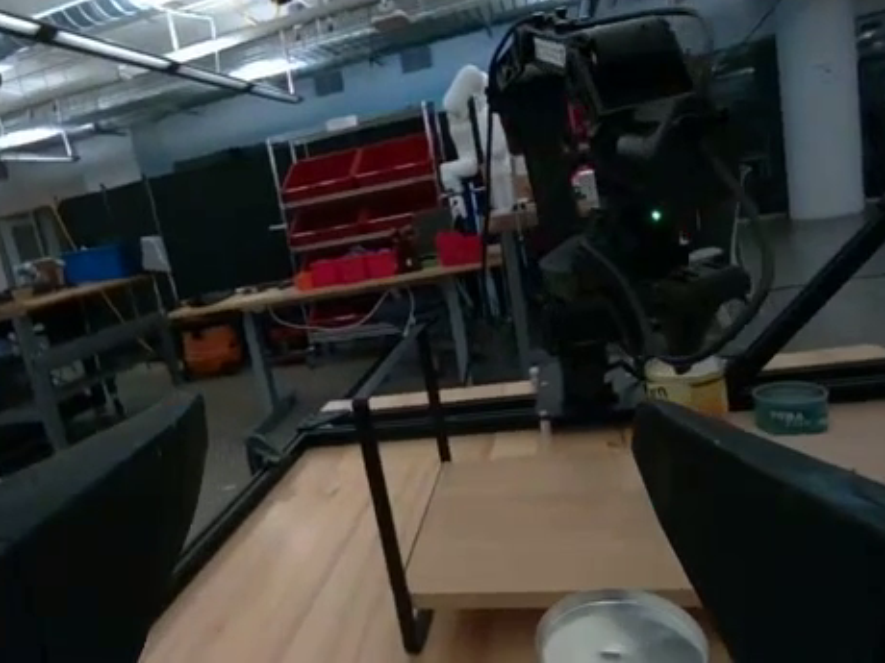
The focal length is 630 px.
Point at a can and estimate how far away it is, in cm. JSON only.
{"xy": [603, 625], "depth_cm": 27.2}
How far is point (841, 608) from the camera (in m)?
0.07
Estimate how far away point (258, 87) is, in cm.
486.1
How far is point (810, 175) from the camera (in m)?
4.16
